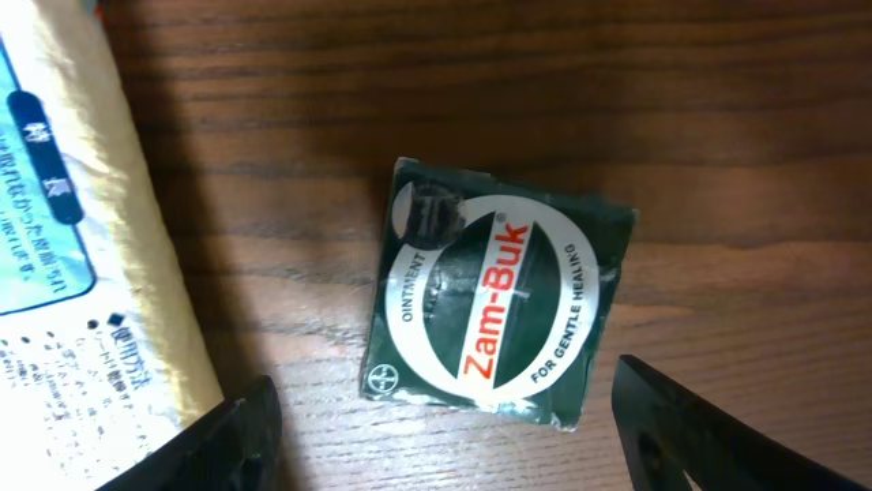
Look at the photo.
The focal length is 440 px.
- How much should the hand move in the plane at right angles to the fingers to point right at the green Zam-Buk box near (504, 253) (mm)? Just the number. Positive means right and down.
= (18, -23)
